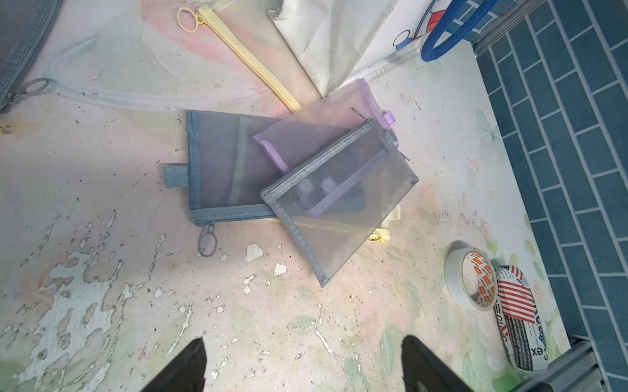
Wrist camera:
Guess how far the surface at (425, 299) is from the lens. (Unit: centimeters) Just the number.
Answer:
34.4
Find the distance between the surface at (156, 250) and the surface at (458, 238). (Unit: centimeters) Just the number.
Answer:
45.7
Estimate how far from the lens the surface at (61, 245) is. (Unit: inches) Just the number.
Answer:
7.3
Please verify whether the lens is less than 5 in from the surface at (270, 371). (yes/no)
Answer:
no
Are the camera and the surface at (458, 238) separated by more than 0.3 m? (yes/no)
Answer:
yes
